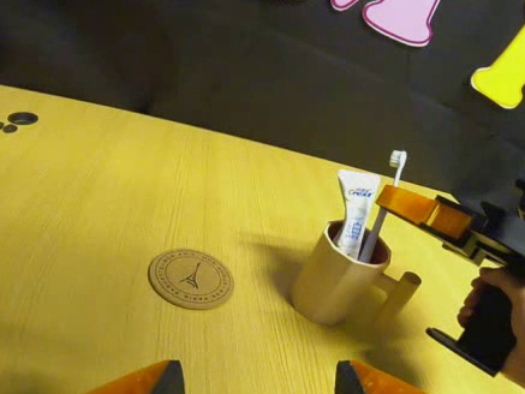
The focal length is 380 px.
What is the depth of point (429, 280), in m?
0.543
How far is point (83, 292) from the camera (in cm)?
31.9
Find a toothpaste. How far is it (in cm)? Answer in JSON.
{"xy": [357, 184], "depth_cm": 39.7}
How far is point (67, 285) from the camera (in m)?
0.318
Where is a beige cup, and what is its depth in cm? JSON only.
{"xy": [335, 276], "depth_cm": 37.4}
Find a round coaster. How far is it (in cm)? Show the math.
Pixel: (191, 276)
Edge pixels: (151, 266), (231, 292)
Size in the image = √((231 − 151)² + (292 − 266)²) = 84 px
Actual size ≈ 8.9 cm
Distance = focal length × actual size ÷ size in the image = 380 × 8.9 ÷ 84 = 40.3 cm
